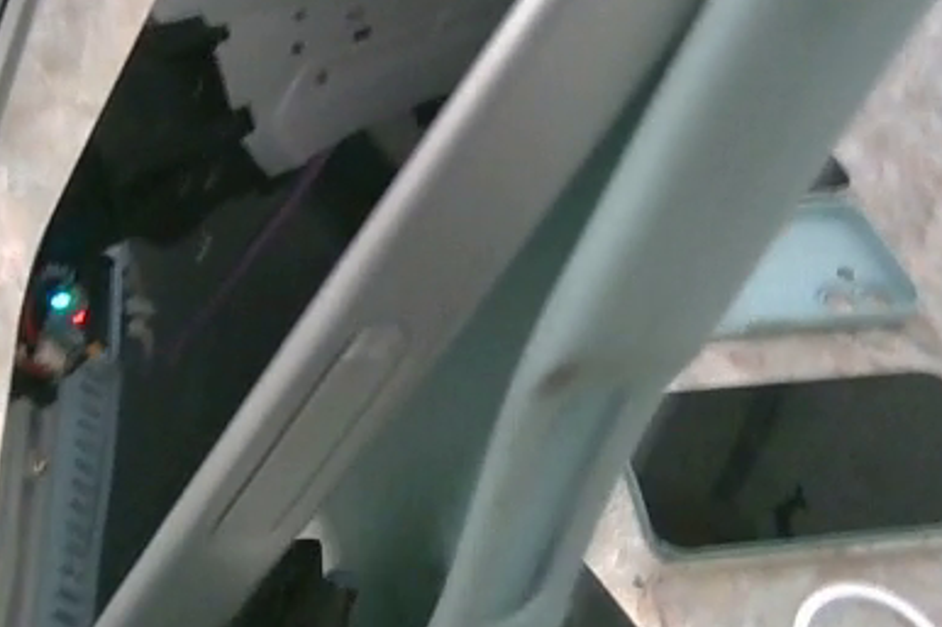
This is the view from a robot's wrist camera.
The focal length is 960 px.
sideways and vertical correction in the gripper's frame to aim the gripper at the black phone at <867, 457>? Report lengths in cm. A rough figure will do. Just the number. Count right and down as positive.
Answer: (17, 16)
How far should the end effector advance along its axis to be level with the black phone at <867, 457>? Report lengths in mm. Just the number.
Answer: 224
